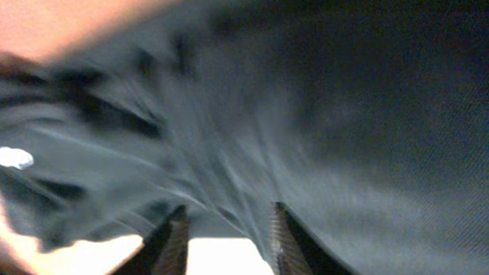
sideways move to the navy garment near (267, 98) = right: 2.2 centimeters
gripper line to the navy garment, vertical (wrist cam) = up: 2.5 centimeters
the navy garment observed depth = 14.8 centimeters
